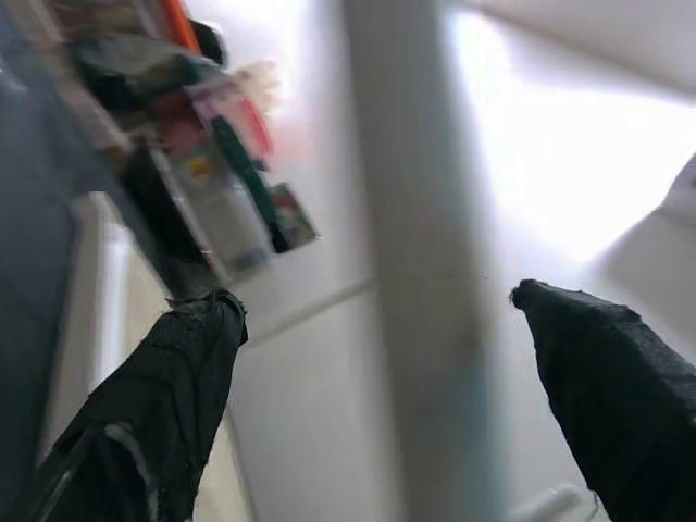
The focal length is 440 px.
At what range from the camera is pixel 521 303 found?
10.6 cm

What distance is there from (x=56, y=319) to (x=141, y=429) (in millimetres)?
438

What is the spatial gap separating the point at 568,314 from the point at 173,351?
7.4 cm

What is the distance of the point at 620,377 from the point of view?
0.232 feet

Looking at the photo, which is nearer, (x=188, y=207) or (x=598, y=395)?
(x=598, y=395)

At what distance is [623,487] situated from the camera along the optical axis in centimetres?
6.8

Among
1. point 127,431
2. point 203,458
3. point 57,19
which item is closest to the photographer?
point 127,431

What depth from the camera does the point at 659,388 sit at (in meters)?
0.064

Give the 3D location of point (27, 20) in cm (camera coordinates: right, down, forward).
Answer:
(-67.6, -51.3, 92.9)

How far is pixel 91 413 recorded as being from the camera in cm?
6.1

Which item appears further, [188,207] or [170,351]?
[188,207]

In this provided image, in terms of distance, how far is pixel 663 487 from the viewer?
0.063m

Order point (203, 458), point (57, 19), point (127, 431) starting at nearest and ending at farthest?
point (127, 431)
point (203, 458)
point (57, 19)

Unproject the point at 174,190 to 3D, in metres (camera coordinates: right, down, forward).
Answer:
(-0.375, -0.155, 0.948)

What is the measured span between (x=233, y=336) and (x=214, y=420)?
0.018m

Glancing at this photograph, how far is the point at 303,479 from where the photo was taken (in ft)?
2.730

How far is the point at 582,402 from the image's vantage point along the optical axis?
0.258ft

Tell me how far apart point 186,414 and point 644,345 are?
0.075 m

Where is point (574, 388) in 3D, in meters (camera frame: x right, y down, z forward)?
(0.042, 0.023, 0.081)

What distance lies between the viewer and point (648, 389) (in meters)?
0.065

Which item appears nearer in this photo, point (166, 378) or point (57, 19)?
point (166, 378)

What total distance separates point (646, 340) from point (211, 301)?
0.078 m

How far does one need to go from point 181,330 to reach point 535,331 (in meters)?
0.073
